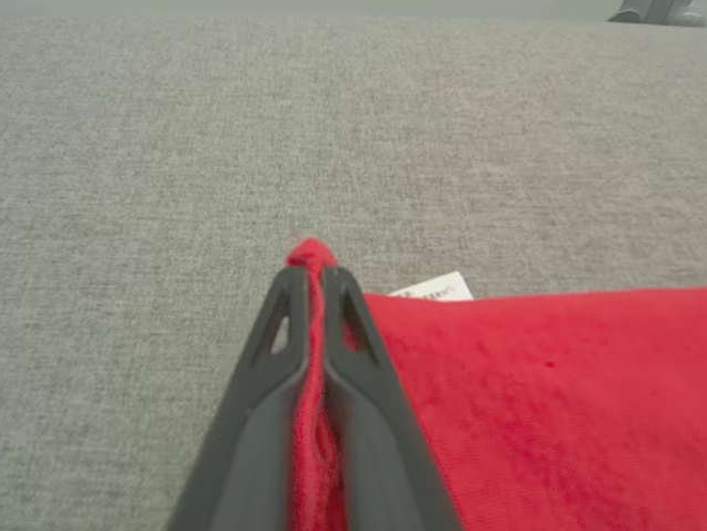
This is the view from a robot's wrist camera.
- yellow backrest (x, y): yellow backrest not found
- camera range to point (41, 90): 18.6 centimetres
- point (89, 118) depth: 17.7 centimetres
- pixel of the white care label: (436, 288)
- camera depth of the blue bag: no blue bag visible
